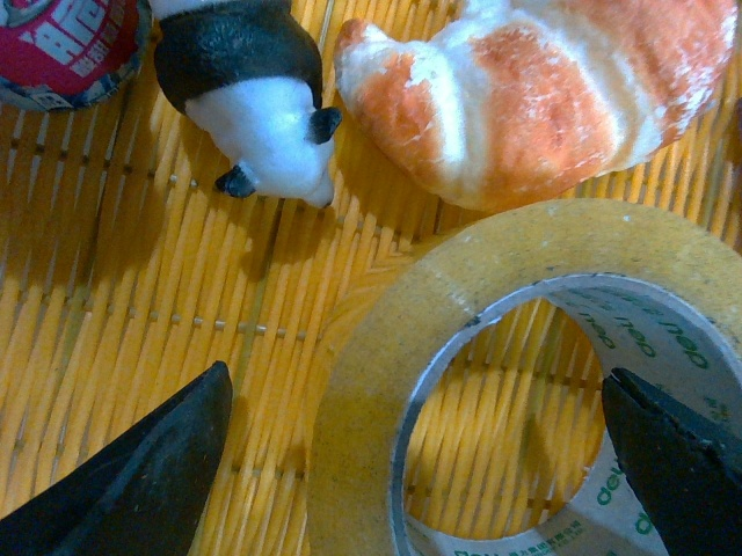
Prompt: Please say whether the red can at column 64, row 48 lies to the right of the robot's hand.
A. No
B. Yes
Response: A. No

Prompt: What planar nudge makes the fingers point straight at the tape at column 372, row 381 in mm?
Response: left by 8 mm, then up by 12 mm

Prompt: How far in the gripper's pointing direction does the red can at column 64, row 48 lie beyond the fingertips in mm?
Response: 29 mm

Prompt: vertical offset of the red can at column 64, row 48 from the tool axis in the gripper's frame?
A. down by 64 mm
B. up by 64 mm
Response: B. up by 64 mm

